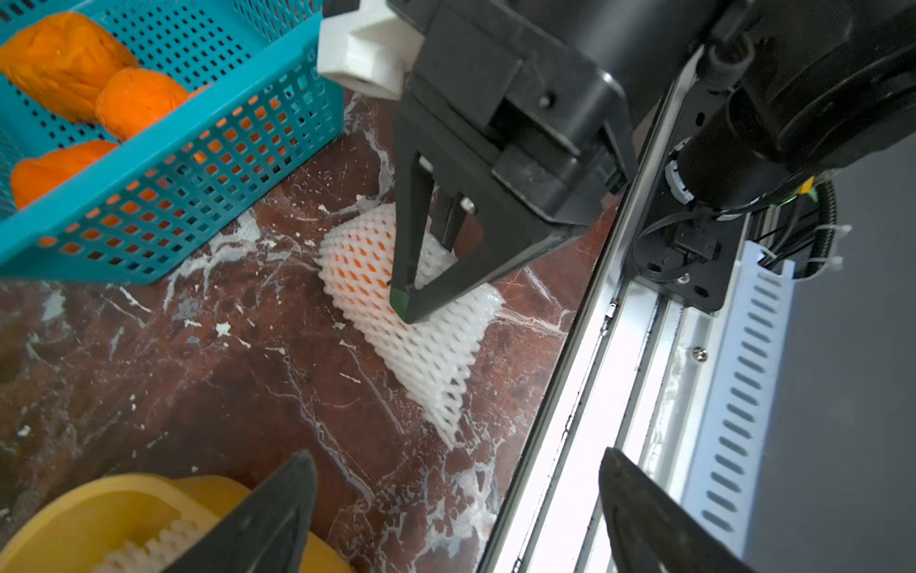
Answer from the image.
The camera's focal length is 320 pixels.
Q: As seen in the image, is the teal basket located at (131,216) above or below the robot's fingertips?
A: Above.
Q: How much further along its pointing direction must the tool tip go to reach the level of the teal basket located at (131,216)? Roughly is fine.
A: ~4 inches.
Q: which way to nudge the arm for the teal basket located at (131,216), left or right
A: Left.
